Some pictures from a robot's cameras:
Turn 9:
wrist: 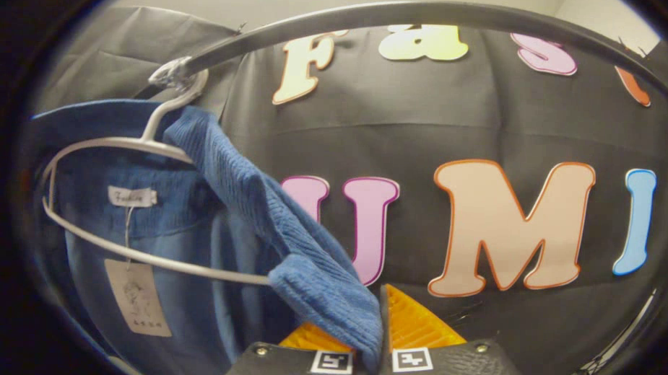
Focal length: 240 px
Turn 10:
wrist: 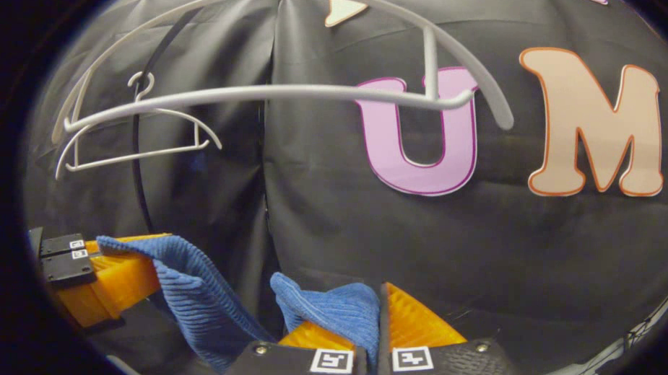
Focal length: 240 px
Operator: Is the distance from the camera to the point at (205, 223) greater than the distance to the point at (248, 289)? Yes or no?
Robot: no
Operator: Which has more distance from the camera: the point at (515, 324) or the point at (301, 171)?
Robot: the point at (301, 171)
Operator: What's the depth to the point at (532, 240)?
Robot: 29.9 centimetres
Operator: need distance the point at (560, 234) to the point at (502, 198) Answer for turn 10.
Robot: 14.7 centimetres
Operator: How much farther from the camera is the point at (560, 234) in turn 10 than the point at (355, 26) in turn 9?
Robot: 15.6 centimetres
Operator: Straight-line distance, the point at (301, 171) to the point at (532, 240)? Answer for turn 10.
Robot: 60.2 centimetres
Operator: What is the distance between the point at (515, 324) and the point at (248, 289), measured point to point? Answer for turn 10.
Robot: 78.7 centimetres
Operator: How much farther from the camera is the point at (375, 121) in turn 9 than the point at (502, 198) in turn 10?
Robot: 15.9 centimetres
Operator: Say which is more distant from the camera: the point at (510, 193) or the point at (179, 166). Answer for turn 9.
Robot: the point at (510, 193)
